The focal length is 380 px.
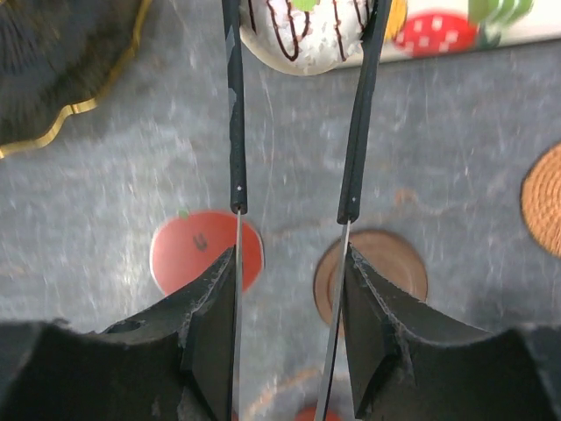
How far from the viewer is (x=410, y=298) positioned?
8.8 cm

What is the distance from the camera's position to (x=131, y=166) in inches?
11.62

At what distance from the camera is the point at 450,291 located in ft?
0.975

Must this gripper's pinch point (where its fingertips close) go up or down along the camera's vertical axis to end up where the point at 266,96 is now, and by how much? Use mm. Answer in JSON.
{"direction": "up", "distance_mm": 105}

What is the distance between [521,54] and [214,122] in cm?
24.5

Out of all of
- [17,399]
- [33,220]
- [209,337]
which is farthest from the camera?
[33,220]

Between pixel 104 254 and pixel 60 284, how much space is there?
42mm

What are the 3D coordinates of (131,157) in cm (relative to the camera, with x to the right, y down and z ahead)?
(-11.3, -4.1, 29.5)

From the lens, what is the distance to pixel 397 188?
0.293 m

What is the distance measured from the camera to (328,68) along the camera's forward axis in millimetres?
182

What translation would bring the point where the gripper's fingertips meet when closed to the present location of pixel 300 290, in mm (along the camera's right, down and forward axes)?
(11, 46, 149)

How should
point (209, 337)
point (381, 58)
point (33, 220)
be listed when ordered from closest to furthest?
point (209, 337) → point (381, 58) → point (33, 220)

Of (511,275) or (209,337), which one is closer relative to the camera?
(209,337)

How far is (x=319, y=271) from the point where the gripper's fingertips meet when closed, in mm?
146

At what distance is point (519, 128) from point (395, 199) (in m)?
0.113

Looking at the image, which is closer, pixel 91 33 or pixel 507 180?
pixel 91 33

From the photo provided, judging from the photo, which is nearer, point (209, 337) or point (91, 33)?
point (209, 337)

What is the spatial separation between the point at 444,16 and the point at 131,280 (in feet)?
1.036

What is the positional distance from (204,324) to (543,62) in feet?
1.102

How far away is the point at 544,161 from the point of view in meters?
0.287

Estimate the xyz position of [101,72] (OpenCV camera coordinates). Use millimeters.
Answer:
(-119, -92, 256)

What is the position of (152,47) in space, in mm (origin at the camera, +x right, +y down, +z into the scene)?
(-96, -123, 290)

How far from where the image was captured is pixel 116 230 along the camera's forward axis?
298 millimetres

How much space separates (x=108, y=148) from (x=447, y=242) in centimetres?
27.4

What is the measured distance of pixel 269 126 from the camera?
0.958 feet

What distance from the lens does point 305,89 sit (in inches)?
11.42

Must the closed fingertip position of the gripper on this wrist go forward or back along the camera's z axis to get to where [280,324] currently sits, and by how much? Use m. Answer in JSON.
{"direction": "forward", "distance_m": 0.151}
